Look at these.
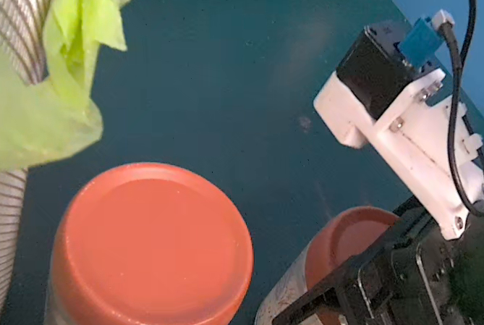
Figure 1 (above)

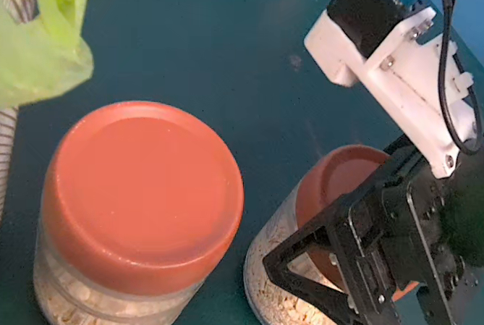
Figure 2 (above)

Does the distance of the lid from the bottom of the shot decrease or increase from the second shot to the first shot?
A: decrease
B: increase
A
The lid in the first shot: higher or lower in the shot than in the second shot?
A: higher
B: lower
B
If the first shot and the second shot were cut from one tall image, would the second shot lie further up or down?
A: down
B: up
A
